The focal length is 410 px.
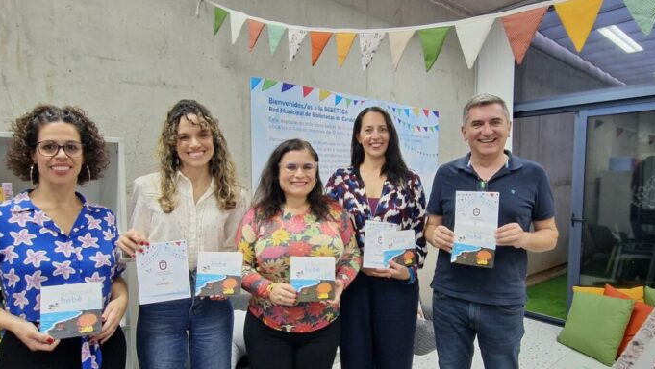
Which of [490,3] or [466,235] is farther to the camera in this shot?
[490,3]

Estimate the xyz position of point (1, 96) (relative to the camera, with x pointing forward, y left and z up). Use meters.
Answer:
(1.96, 1.52, 0.40)

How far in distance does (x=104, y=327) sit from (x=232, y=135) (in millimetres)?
1630

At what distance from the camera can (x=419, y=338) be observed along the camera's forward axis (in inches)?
132

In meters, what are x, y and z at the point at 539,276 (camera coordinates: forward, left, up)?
(5.68, -3.03, -1.32)

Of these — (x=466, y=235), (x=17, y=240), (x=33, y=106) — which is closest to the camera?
(x=17, y=240)

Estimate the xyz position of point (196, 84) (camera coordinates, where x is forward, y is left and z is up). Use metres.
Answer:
(2.55, 0.80, 0.61)

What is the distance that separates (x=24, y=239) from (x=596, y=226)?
4.53 meters

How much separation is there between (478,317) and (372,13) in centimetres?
278

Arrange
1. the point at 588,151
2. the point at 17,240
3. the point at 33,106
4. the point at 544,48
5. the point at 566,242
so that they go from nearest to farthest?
the point at 17,240, the point at 33,106, the point at 588,151, the point at 544,48, the point at 566,242

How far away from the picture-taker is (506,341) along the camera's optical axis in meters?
1.58

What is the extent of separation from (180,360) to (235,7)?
2159 millimetres

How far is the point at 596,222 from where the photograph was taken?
3.99 metres

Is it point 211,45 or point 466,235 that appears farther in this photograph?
point 211,45

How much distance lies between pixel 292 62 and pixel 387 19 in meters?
1.15

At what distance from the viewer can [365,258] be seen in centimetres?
157

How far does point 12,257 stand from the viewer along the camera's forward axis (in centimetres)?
124

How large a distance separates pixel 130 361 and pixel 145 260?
61cm

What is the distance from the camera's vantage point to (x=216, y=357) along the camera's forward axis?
163 centimetres

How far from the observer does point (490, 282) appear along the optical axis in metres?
1.58

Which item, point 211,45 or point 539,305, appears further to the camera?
point 539,305

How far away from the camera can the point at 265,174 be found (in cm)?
167

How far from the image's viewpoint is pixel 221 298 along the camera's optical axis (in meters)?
1.57
